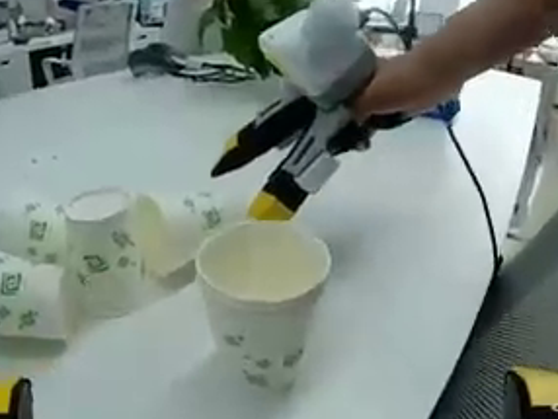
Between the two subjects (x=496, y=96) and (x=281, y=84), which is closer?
(x=281, y=84)

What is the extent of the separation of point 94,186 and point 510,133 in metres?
0.814

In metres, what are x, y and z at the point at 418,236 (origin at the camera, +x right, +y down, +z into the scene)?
(0.150, 0.030, 0.428)

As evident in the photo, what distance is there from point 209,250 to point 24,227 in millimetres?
192

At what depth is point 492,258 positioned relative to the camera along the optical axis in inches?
15.43

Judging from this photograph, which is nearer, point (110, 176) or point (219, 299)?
point (219, 299)

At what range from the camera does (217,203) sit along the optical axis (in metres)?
0.368

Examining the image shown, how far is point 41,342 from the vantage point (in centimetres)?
26.8

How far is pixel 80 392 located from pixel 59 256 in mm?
128

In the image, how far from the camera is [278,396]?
25.1 centimetres

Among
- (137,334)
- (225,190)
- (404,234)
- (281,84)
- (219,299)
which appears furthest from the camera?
(281,84)

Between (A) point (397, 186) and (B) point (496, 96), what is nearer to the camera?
(A) point (397, 186)

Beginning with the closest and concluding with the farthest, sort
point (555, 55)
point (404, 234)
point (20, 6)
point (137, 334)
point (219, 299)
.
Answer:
point (219, 299), point (137, 334), point (404, 234), point (555, 55), point (20, 6)

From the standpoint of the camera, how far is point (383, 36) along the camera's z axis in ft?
7.393

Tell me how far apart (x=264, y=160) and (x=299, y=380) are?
38.4 cm

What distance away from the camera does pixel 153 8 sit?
14.415 feet

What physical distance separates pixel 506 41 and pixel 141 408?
388 millimetres

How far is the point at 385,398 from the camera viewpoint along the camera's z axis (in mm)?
250

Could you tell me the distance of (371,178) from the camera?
55.8 centimetres

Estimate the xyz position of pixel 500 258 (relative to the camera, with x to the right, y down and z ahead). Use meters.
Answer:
(0.235, 0.054, 0.393)

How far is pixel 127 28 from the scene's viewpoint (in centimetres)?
232.5

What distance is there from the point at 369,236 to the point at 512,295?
6.35 inches

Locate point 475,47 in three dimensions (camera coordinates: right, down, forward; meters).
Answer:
(0.164, -0.132, 0.296)
